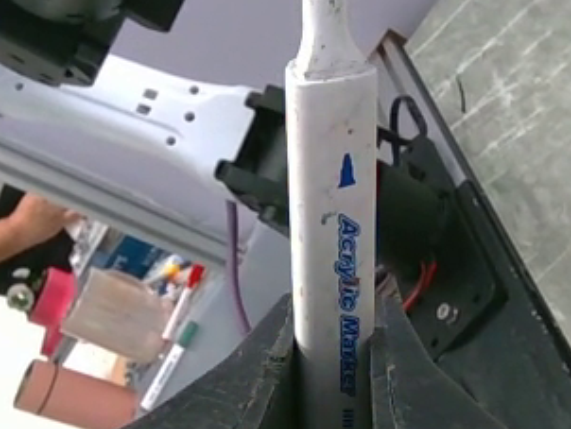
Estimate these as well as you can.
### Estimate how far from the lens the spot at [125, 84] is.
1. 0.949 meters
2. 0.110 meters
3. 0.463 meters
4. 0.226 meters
3

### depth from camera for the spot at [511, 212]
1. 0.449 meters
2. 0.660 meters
1

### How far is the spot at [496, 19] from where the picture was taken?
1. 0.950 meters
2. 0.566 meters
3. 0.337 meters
2

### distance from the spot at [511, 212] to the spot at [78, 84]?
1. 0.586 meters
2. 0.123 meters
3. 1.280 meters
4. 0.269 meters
4

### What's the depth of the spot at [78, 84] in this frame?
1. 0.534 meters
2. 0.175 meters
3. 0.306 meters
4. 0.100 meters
3

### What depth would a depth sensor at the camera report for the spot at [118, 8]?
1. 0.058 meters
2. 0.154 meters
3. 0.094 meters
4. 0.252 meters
4

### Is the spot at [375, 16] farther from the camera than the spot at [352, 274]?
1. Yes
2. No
1

